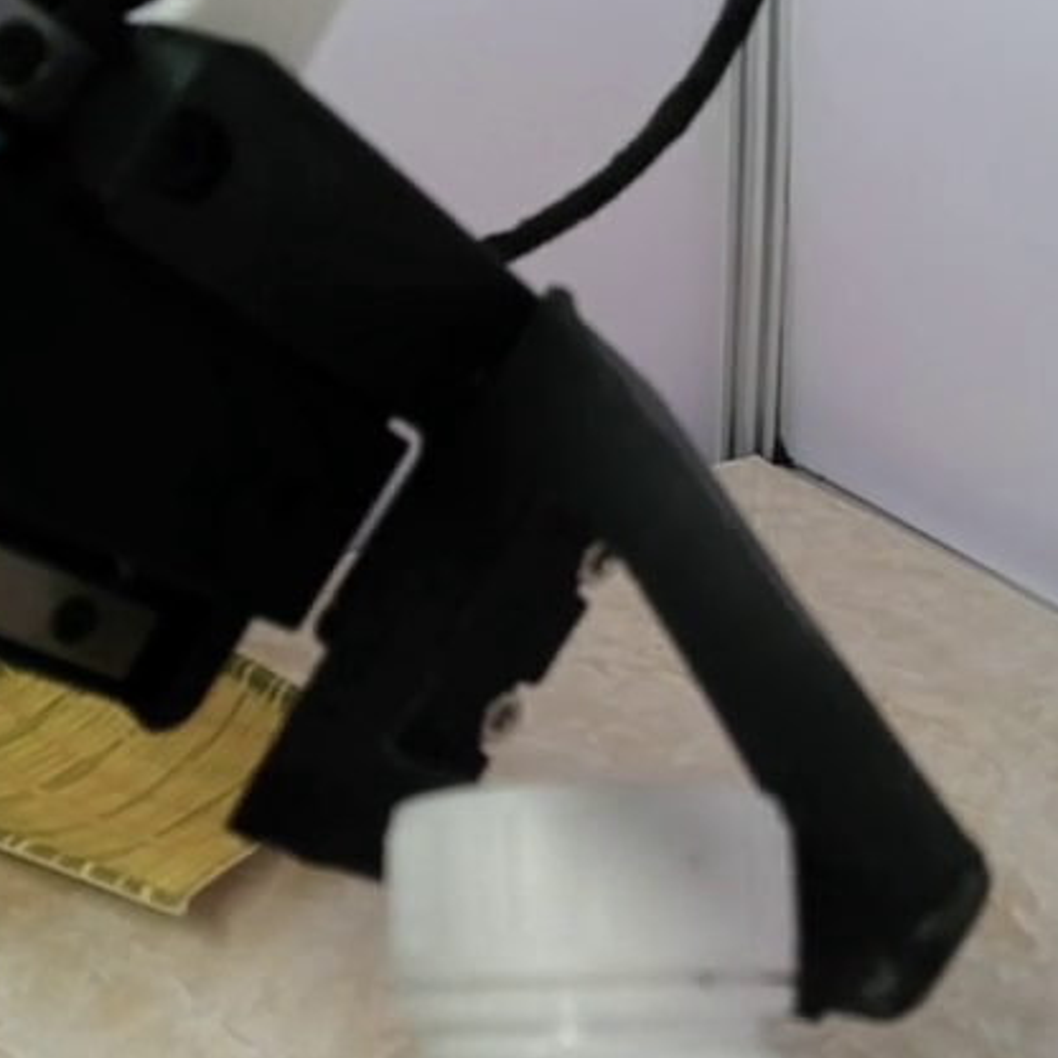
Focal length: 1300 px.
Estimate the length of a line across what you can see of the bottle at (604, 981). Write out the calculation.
Actual size ≈ 2.6 cm
Endpoints: (395, 981), (789, 981)
Apparent size = 789 - 395 = 394 px
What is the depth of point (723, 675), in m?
0.112
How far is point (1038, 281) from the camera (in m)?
0.725
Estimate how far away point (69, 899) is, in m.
0.510
